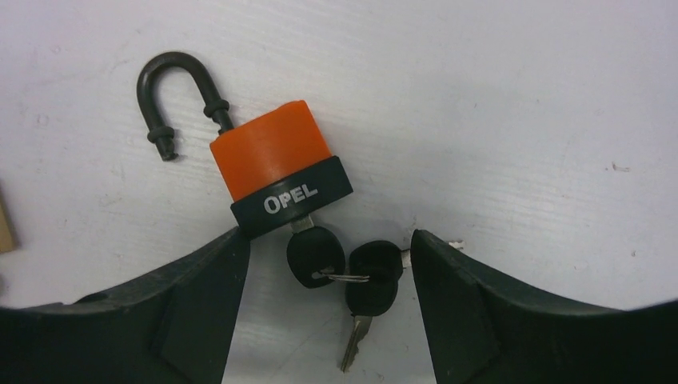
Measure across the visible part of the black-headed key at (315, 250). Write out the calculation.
Real span ~ 2.1 cm
Opposite edges: (289, 263), (338, 240)
Span in the image = sqrt((338 - 289)**2 + (263 - 240)**2) = 54 px
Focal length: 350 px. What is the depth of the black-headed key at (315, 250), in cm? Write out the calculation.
Depth = focal length * real span / span in the image = 350 * 2.1 / 54 = 13.6 cm
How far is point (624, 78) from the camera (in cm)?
16.0
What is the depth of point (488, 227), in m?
0.159
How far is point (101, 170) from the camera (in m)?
0.143
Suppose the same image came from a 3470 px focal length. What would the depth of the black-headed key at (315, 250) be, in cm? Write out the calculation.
Depth = focal length * real span / span in the image = 3470 * 2.1 / 54 = 134.9 cm
